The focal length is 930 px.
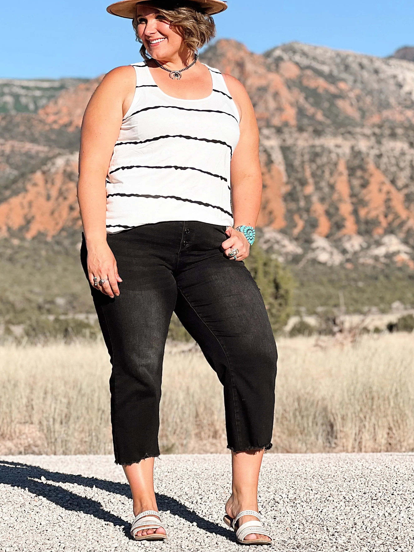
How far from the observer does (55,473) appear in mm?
5086

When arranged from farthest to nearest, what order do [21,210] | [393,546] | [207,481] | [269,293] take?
[21,210], [269,293], [207,481], [393,546]

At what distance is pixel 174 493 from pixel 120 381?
3.35 ft

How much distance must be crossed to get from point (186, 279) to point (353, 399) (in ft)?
13.5

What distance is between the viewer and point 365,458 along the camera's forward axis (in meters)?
5.50

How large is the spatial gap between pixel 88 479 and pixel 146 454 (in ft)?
4.28

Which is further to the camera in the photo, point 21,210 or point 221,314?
point 21,210

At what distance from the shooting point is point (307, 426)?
23.6 feet

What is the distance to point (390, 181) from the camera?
213 ft

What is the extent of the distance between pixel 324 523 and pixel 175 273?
3.97ft

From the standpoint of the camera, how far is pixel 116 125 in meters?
3.62

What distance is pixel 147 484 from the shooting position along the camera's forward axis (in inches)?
148

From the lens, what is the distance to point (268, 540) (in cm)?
352

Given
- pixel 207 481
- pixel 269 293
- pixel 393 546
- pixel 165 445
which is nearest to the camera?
pixel 393 546

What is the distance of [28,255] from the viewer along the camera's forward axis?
186 feet

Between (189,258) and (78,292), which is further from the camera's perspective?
(78,292)

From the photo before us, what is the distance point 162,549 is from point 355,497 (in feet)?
3.89

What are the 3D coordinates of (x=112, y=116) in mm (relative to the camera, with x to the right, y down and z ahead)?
(-369, -622, 3602)

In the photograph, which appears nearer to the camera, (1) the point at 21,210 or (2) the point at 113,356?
(2) the point at 113,356

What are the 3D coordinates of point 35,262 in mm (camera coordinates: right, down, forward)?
(-10007, -803, 53888)

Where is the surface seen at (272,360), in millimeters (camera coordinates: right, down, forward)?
(260, 335, 3698)

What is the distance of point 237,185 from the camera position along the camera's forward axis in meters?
3.96

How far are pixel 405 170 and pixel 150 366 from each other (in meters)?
64.2
